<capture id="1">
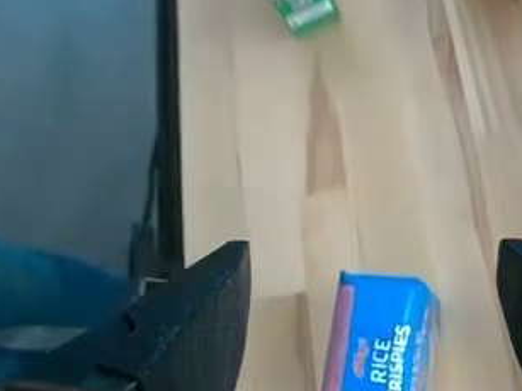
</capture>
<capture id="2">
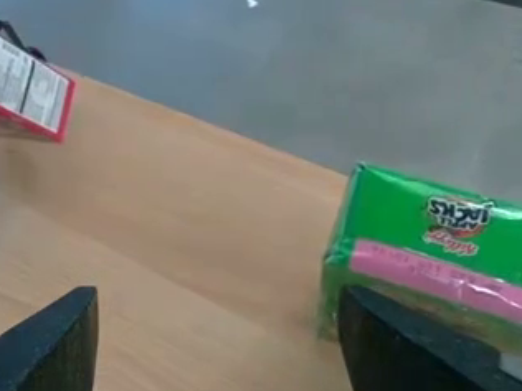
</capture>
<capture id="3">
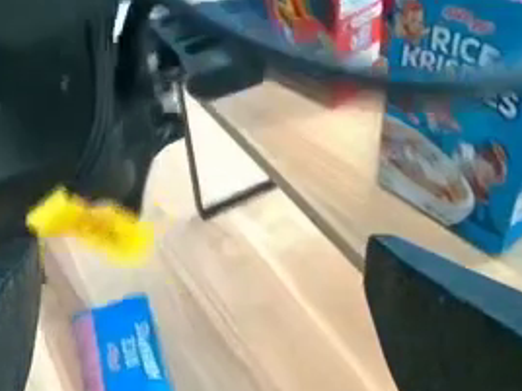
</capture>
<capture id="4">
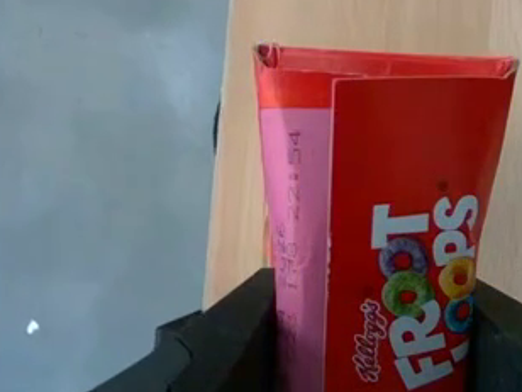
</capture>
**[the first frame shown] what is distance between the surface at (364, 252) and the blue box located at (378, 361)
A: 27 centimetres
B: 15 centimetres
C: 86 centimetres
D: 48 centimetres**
B

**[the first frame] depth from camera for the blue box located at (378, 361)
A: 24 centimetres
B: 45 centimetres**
A

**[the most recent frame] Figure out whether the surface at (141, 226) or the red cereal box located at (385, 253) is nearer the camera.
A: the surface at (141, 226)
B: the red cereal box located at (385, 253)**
B

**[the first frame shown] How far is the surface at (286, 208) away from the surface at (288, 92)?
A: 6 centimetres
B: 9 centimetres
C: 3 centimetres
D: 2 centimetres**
B

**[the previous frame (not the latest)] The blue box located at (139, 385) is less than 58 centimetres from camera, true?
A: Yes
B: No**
A

